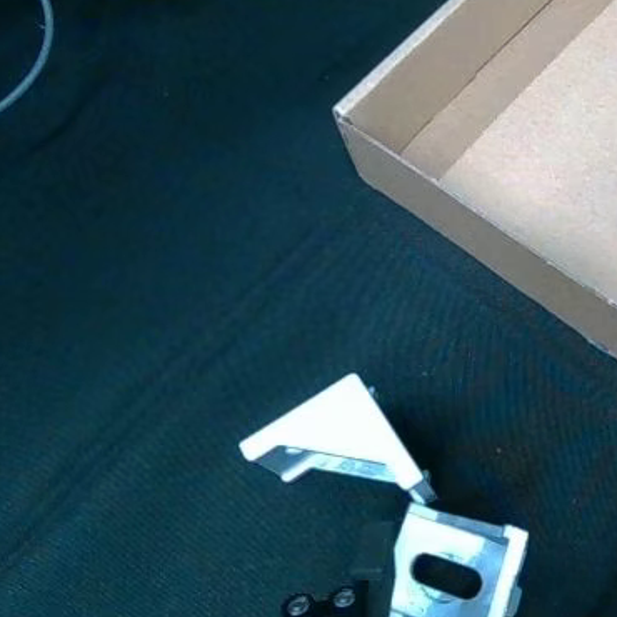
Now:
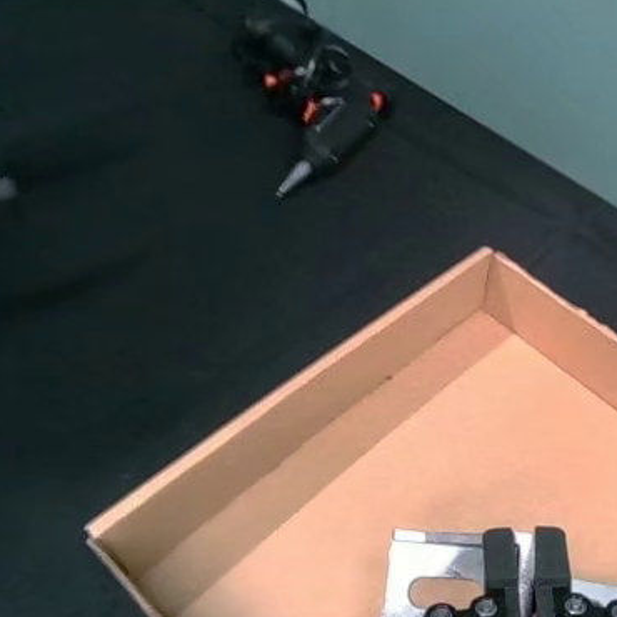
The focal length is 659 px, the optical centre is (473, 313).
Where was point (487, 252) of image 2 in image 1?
out of view
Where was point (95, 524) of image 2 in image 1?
[340, 105]
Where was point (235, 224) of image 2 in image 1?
out of view
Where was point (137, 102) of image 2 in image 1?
out of view
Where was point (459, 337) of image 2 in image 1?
out of view
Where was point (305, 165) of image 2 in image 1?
out of view
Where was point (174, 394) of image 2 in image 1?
[360, 31]
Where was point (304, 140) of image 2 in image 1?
out of view
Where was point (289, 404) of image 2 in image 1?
out of view
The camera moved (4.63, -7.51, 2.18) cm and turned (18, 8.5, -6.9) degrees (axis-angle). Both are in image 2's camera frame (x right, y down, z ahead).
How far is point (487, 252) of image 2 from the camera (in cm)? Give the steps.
In image 1: out of view, so can't triangulate
Estimated depth ≈ 31.5 cm
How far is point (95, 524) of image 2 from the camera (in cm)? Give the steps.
In image 1: (340, 105)
Lens distortion: small
Without the rotation = (340, 105) rotated by (-18, -8.5, 6.9) degrees = (257, 295)
Disparity in y = 295 − 524 = -229 px
Pixels from centre = 295 − 313 = -18 px
Depth = (focal length × move down − pixels from centre × move ahead) ÷ disparity = (659 × (-7.51) − (-18) × 2.18) ÷ (-229) = (-4949.09 − (-39.24)) ÷ (-229) = -4909.85 ÷ (-229) = 21.4 cm
